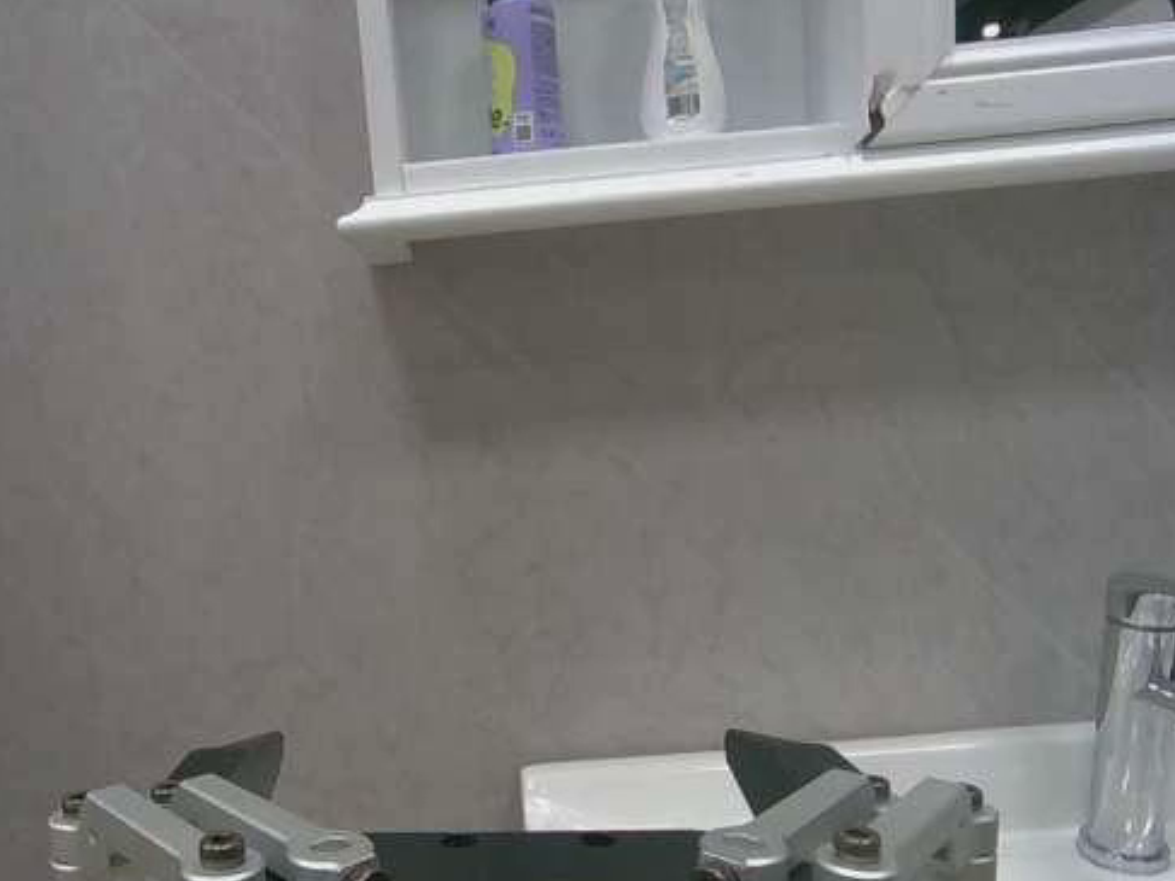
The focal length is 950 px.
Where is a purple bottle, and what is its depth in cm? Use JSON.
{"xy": [519, 49], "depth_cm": 55.0}
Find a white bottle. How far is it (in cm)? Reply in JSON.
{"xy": [684, 42], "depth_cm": 54.6}
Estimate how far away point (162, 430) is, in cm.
67.3
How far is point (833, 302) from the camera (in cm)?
63.9
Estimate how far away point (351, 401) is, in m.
0.663
